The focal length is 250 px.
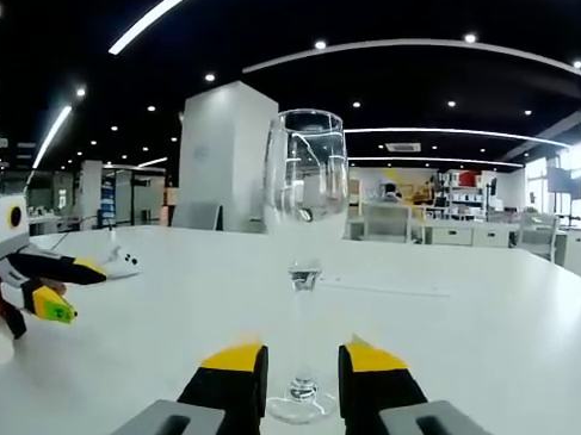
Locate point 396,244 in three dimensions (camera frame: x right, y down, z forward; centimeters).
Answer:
(42.8, 11.1, 95.2)

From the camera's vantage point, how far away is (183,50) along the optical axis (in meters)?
2.42

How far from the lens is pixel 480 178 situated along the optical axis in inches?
182.12

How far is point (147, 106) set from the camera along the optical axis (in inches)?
148.04

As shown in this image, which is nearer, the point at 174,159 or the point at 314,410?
the point at 314,410

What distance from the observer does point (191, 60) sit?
2656 mm

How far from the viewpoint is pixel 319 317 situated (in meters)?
0.36

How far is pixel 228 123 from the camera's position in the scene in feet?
9.07

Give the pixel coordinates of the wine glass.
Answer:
(303, 254)

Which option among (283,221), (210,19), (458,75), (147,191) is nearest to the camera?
(283,221)

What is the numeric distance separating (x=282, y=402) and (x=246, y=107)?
3.12m

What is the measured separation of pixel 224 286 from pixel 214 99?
2952 mm

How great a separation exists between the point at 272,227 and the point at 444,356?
245mm

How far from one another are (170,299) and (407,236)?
219.9cm

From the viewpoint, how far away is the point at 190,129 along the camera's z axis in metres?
2.98

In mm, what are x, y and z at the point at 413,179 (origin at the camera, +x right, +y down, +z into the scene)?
(2775, -877, 5194)

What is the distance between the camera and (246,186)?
9.974 feet

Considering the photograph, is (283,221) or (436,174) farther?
(436,174)
